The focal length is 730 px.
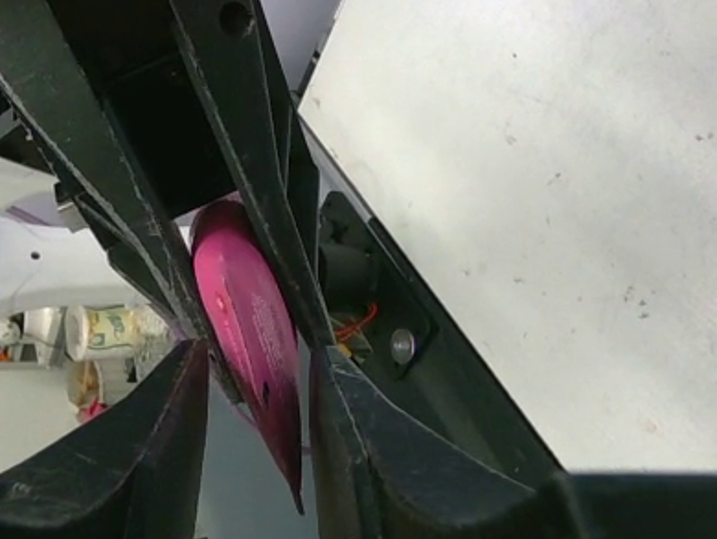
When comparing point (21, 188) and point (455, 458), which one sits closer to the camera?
point (455, 458)

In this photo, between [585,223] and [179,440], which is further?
[585,223]

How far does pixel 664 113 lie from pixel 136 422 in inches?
17.17

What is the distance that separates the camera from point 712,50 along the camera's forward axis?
436mm

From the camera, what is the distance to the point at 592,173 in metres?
0.497

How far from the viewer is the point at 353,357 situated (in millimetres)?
685

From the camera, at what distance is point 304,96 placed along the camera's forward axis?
833mm

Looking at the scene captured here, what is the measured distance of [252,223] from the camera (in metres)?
0.169

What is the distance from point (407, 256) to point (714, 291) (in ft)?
0.870

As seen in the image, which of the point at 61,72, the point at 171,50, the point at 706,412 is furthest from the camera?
the point at 706,412

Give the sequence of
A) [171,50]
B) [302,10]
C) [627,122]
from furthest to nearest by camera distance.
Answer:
[302,10]
[627,122]
[171,50]

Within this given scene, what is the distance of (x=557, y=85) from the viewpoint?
522mm

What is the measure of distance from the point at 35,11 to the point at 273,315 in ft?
0.284

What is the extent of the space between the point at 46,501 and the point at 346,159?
67.3 centimetres

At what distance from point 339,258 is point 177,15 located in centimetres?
48.4

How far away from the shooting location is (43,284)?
50.0cm

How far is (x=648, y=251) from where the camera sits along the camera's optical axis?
46.3 centimetres

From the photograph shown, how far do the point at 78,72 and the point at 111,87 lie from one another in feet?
0.099

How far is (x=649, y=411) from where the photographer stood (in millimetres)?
455

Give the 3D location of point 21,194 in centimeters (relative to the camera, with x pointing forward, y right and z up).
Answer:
(35.7, -17.5, 3.9)

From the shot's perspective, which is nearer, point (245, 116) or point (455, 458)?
point (455, 458)

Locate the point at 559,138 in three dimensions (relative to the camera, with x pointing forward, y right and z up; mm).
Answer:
(518, 137, 90)

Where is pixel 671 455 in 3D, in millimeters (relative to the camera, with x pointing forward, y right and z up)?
(443, 180, -108)
